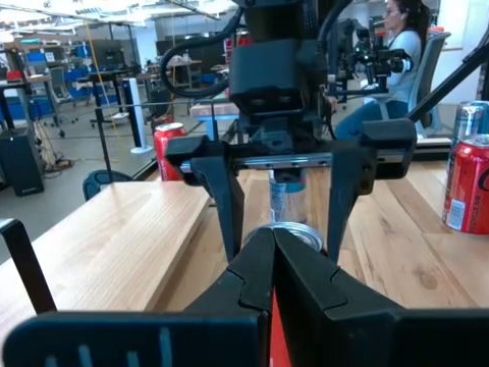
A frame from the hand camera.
The Euclidean distance from the gripper fingertips to the wooden board at column 109, row 253 is 31.3 centimetres.
The red can at column 480, row 173 sits 38.9 centimetres from the gripper's fingertips.
